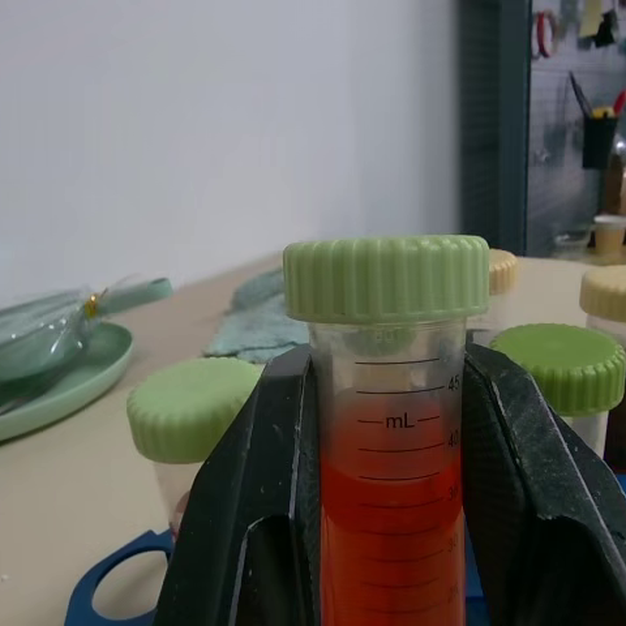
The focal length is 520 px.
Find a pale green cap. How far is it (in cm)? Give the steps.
Location: (183, 410)
Edge pixels: (147, 456), (214, 358)
Span in pixels = √((214 - 147)² + (456 - 358)²) = 119 px
Real span ≈ 3.0 cm
Distance = focal length · real span / span in pixels = 520 · 3.0 / 119 = 13.1 cm
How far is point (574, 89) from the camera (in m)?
1.216
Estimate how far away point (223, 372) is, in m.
0.133
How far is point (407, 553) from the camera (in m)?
0.084
